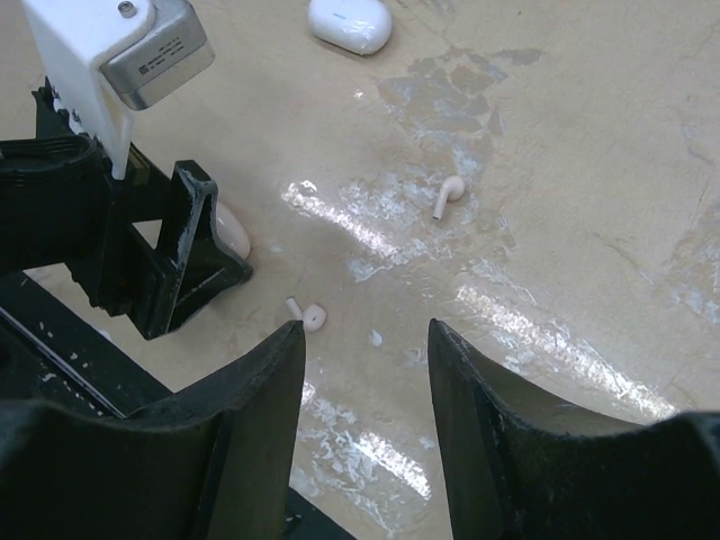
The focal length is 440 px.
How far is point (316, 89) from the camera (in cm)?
33.4
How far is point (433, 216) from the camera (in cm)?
28.6
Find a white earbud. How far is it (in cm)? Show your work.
Location: (453, 186)
Endpoints: (434, 207), (461, 179)
Apparent span = √((461 − 434)² + (207 − 179)²) = 39 px
Real span ≈ 2.5 cm
Distance from the camera = focal length × real span / apparent span = 440 × 2.5 / 39 = 28.2 cm
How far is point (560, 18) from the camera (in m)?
0.309
